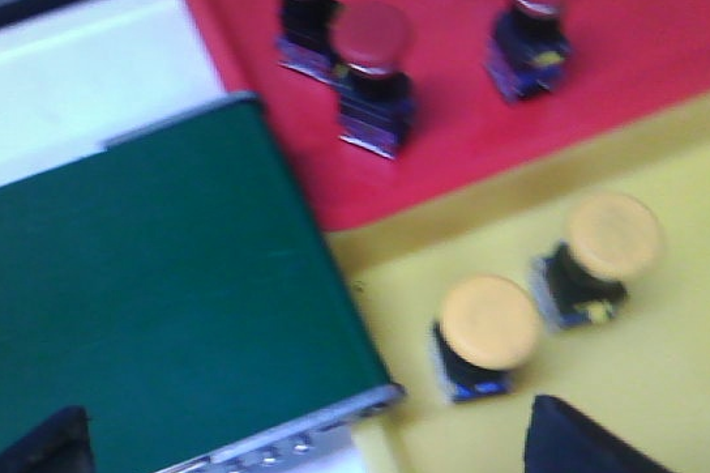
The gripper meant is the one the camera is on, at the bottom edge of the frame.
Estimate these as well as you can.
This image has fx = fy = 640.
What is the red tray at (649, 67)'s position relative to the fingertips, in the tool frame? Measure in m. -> right: 0.196 metres, up: 0.051 metres and forward: 0.301 metres
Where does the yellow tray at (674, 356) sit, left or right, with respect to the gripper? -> right
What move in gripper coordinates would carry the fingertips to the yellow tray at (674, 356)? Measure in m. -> right: 0.175 metres, down: 0.077 metres and forward: 0.186 metres
